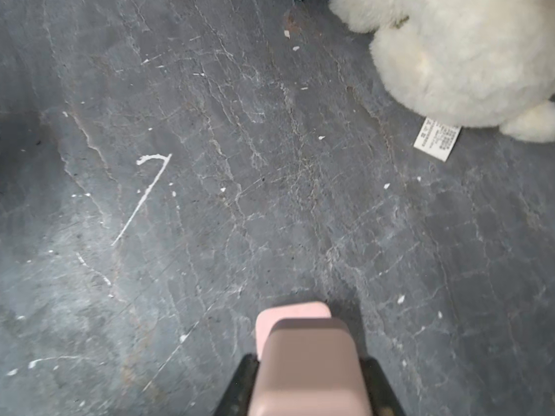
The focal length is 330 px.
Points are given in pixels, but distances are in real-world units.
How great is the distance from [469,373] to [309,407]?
0.618ft

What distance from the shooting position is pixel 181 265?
23.2cm

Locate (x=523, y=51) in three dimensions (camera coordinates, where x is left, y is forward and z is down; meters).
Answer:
(-0.117, 0.140, -0.069)

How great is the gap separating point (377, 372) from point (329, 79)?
0.672ft

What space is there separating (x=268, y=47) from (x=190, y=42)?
6.0cm

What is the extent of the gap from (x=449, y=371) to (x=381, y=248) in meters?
0.082

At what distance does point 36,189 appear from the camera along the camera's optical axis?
0.250 m

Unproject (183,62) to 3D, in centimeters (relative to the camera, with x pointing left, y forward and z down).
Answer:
(7.0, 25.6, -10.4)

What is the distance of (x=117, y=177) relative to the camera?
246 mm

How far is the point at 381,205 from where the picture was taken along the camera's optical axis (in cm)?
22.5

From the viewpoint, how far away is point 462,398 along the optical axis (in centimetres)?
20.3

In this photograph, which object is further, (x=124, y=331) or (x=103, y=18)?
(x=103, y=18)

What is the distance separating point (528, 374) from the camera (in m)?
0.201

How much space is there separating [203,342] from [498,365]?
7.39 inches

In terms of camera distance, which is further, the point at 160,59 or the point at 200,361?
the point at 160,59

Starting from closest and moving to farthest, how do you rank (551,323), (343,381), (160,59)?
(343,381)
(551,323)
(160,59)

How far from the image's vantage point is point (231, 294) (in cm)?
22.6

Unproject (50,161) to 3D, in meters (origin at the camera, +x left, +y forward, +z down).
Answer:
(0.157, 0.253, -0.032)

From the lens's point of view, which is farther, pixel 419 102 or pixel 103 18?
pixel 103 18

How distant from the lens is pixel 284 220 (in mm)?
230

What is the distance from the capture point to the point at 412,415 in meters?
0.205

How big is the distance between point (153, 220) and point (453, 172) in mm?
212

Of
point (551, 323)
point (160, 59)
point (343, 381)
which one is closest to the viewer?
point (343, 381)
